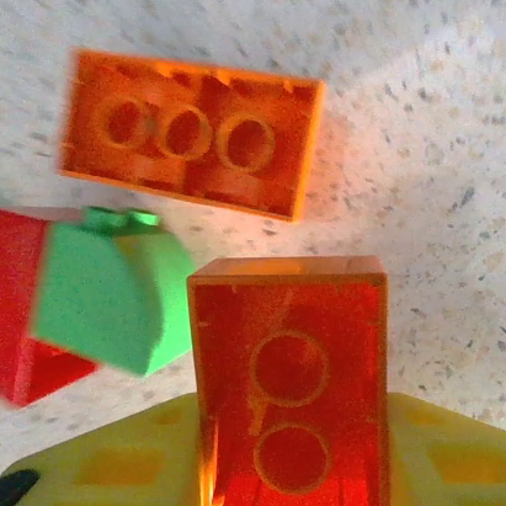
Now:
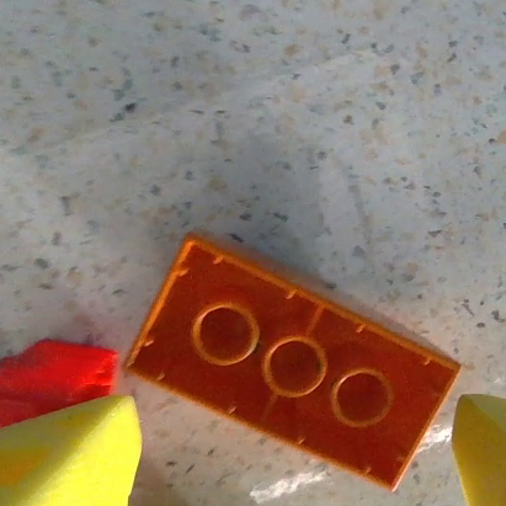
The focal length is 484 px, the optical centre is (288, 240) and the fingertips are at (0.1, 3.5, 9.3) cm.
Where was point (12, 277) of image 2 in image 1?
[20, 152]
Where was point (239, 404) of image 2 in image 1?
[147, 176]
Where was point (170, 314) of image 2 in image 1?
[81, 119]
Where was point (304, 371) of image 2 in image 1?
[192, 135]
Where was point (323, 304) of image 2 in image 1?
[199, 72]
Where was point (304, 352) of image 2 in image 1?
[191, 119]
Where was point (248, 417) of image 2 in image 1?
[151, 187]
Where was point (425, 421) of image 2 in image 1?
[305, 147]
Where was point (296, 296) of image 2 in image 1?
[174, 72]
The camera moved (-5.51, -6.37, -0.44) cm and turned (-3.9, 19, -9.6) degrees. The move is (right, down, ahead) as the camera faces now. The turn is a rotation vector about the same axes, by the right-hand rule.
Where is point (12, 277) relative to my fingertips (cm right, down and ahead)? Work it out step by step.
Match in image 1: (20, 152)
Lens distortion: small
Without the rotation = (20, 152) rotated by (3.9, -19, 9.6) degrees = (-227, 11)
Parallax in y = 11 - 277 = -266 px
Pixels from centre = 11 - 240 = -229 px
Depth = (focal length * move down - pixels from centre * move ahead) / parallax = (484 * (-6.37) - (-229) * (-0.44)) / (-266) = (-3083.08 - 100.76) / (-266) = -3183.84 / (-266) = 12.0 cm
Right of the camera = (x - centre x) * depth / focal length = (12 - 288) * 12.0 / 484 = -6.8 cm
Down from the camera = (y - centre y) * depth / focal length = (277 - 240) * 12.0 / 484 = 0.9 cm
Offset = (right, down, depth) - fingertips = (-6.8, 0.9, 12.0) - (0.1, 3.5, 9.3) = (-6.9, -2.6, 2.7) cm
Between the fingers? no
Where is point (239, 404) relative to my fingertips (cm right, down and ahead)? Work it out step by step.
Match in image 1: (147, 176)
Lens distortion: small
Without the rotation = (147, 176) rotated by (3.9, -19, 9.6) degrees = (-38, 86)
Parallax in y = 86 - 404 = -318 px
Pixels from centre = 86 - 240 = -154 px
Depth = (focal length * move down - pixels from centre * move ahead) / parallax = (484 * (-6.37) - (-154) * (-0.44)) / (-318) = (-3083.08 - 67.76) / (-318) = -3150.84 / (-318) = 9.9 cm
Right of the camera = (x - centre x) * depth / focal length = (239 - 288) * 9.9 / 484 = -1.0 cm
Down from the camera = (y - centre y) * depth / focal length = (404 - 240) * 9.9 / 484 = 3.4 cm
Offset = (right, down, depth) - fingertips = (-1.0, 3.4, 9.9) - (0.1, 3.5, 9.3) = (-1.1, -0.1, 0.6) cm
Between the fingers? maybe
